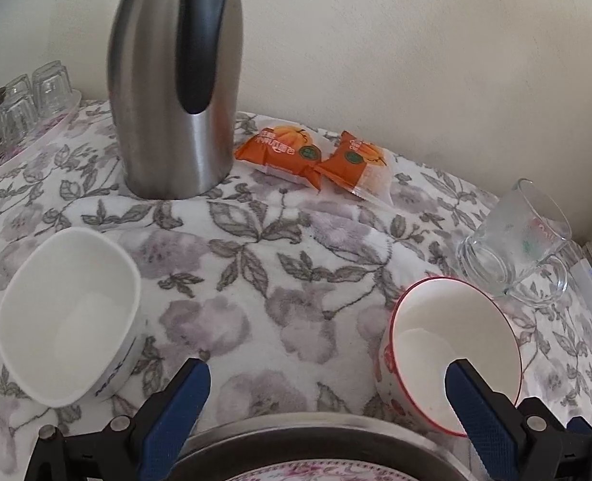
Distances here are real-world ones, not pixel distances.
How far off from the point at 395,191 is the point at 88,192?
0.36 meters

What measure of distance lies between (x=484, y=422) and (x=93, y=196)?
0.35 m

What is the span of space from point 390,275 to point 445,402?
12.4 centimetres

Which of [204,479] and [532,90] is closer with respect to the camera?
[204,479]

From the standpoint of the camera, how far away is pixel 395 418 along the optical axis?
0.559 feet

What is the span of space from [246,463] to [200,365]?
0.206 ft

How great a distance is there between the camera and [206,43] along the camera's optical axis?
140mm

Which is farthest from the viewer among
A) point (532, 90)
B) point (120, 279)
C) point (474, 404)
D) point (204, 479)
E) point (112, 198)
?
point (532, 90)

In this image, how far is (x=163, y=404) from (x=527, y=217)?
283 mm

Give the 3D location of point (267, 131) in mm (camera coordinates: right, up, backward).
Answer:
(-32, 117, -300)

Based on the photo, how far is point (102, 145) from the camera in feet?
1.06

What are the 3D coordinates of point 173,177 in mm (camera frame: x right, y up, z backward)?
(-116, 62, -258)

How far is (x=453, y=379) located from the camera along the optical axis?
89 mm

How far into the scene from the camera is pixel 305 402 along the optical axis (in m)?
0.18

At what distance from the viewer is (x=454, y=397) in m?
0.09

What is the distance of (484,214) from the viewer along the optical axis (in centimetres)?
36.2

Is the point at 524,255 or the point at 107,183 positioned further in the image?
the point at 107,183

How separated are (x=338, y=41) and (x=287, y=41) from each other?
0.227 ft

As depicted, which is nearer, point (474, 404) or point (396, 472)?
point (474, 404)

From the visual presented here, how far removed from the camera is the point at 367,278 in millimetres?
252

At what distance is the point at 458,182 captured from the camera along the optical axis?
400mm

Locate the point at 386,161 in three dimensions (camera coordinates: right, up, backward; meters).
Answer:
(0.098, 0.090, -0.311)

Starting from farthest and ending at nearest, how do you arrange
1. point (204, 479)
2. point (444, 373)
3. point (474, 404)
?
1. point (444, 373)
2. point (204, 479)
3. point (474, 404)
